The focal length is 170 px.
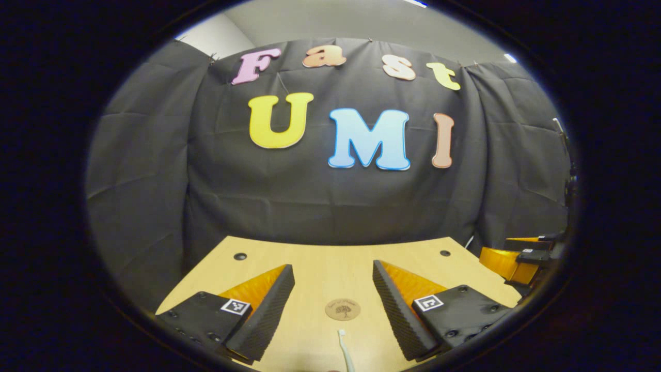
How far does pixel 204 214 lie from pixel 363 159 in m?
1.10

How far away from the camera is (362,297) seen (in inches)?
14.22

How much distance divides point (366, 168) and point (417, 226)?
0.50 m

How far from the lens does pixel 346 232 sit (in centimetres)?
89.8

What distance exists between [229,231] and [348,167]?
873 millimetres

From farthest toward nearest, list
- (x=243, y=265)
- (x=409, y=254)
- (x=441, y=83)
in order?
(x=441, y=83), (x=409, y=254), (x=243, y=265)

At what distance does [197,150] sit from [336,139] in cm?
94.8

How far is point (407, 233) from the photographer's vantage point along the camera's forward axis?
0.88 metres

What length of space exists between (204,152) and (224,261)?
82.0cm

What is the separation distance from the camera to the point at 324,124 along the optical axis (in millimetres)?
850

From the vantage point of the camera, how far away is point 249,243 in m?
0.63

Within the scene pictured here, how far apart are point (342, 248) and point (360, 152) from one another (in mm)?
547

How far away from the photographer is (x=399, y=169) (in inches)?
33.00

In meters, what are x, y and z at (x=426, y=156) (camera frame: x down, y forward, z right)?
(-0.212, 0.813, 0.545)

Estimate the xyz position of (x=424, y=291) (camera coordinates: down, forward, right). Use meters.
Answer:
(0.073, 0.072, 0.059)

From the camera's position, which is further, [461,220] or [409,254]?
[461,220]

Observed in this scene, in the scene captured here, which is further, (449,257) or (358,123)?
(358,123)

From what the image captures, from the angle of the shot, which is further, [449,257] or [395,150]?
[395,150]

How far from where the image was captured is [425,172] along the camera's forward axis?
32.67 inches

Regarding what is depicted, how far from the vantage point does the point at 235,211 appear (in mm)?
886

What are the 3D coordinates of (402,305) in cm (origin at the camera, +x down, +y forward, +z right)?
(7.4, 6.4, 4.0)

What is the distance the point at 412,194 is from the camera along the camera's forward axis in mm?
857

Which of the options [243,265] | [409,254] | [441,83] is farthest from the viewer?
[441,83]
